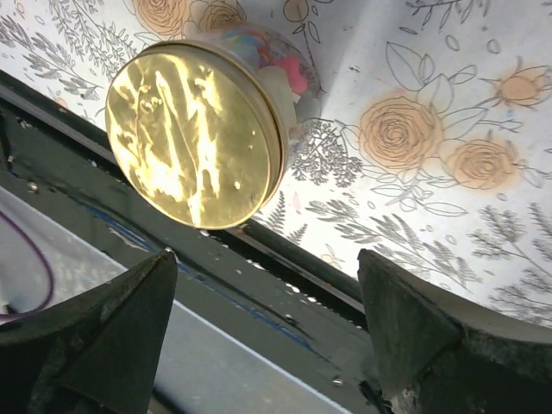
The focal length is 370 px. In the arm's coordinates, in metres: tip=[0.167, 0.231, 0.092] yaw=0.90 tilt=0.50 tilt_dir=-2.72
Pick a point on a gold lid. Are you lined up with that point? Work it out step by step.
Gold lid: pixel (192, 120)
Going straight down, the gripper lands at: (335, 159)
Gap right in the image ≈ -0.042 m
Gap up in the image ≈ 0.043 m
Image right, in the arm's axes = (cos(yaw), sin(yaw)) = (cos(0.90), sin(0.90)) = (0.622, 0.783)
Image up, in the arm's axes = (-sin(yaw), cos(yaw)) = (-0.783, 0.622)
Move = gap right × image right + gap up × image up = -0.042 × (0.622, 0.783) + 0.043 × (-0.783, 0.622) = (-0.060, -0.006) m
Target = tip + move = (0.167, 0.231) + (-0.060, -0.006) = (0.107, 0.225) m
Distance to move = √((-0.060)² + (-0.006)²) = 0.060 m
Lined up (within 0.02 m)? 0.060 ≥ 0.02, so no
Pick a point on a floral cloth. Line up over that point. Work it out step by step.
Floral cloth: pixel (459, 172)
Going straight down, the gripper lands at: (335, 159)
Gap right in the image ≈ 0.064 m
Gap up in the image ≈ 0.008 m, ignoring height (the point only appears below the landing spot because of the viewpoint)
Image right, in the arm's axes = (cos(yaw), sin(yaw)) = (cos(0.90), sin(0.90)) = (0.622, 0.783)
Image up, in the arm's axes = (-sin(yaw), cos(yaw)) = (-0.783, 0.622)
Move = gap right × image right + gap up × image up = 0.064 × (0.622, 0.783) + 0.008 × (-0.783, 0.622) = (0.034, 0.055) m
Target = tip + move = (0.167, 0.231) + (0.034, 0.055) = (0.201, 0.286) m
Distance to move = √(0.034² + 0.055²) = 0.065 m
Lined up already (within 0.02 m)? 0.065 ≥ 0.02, so no
